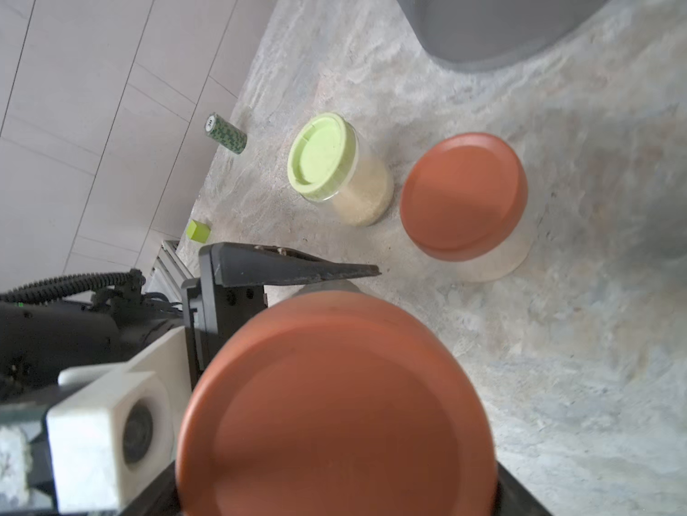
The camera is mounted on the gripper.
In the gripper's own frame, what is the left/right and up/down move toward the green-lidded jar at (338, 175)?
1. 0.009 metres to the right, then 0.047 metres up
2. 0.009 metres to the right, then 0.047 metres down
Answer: 1
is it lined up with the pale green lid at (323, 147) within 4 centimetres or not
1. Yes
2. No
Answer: 2
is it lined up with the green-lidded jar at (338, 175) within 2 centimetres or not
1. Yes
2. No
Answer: 2
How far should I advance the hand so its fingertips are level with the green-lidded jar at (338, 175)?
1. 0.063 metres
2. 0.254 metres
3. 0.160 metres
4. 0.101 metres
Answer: 2
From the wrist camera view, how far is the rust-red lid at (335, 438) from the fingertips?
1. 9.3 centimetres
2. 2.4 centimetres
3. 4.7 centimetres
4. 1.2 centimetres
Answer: 2
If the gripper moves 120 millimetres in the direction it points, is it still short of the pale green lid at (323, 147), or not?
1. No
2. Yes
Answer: 2
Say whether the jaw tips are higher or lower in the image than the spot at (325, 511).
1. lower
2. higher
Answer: 2
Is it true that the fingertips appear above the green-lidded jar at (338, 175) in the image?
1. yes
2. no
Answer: 2
